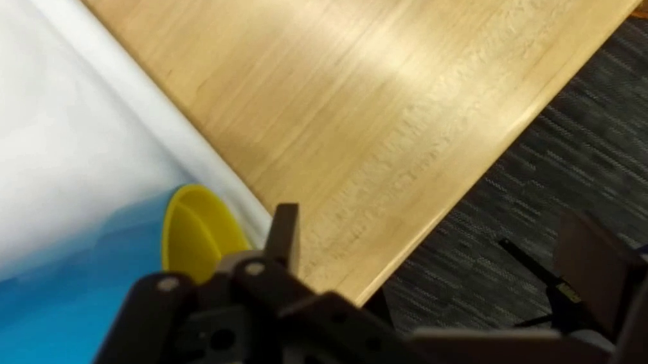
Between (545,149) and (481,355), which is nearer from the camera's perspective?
(481,355)

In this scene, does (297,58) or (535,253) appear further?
(535,253)

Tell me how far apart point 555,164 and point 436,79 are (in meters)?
1.177

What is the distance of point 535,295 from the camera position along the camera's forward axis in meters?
1.324

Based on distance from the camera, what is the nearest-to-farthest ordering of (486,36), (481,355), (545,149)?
(481,355) < (486,36) < (545,149)

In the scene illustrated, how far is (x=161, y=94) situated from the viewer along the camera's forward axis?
233 millimetres

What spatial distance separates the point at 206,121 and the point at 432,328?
1228mm

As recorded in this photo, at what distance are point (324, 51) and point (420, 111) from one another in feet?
0.183

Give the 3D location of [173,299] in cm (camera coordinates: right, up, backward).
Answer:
(-3.2, -2.5, -10.2)

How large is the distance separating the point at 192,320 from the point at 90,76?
172 millimetres

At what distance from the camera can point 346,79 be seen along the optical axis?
0.232 meters

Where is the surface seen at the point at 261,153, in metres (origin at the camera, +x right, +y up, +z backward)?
(-0.031, 0.014, -0.239)

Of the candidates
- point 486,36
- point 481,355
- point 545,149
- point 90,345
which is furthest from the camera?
point 545,149

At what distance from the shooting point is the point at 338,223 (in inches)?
9.70

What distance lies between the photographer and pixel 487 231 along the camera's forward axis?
1287 millimetres

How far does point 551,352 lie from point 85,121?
227mm

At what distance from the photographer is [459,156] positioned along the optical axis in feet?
0.783

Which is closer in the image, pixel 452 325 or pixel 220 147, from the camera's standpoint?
pixel 220 147

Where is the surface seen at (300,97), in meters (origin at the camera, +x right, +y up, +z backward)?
(-0.012, 0.042, -0.234)

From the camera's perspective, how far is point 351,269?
9.88 inches

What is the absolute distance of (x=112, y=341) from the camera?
0.298 feet

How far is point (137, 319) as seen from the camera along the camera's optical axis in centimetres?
9.6

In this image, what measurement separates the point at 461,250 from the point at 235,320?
1.257 meters
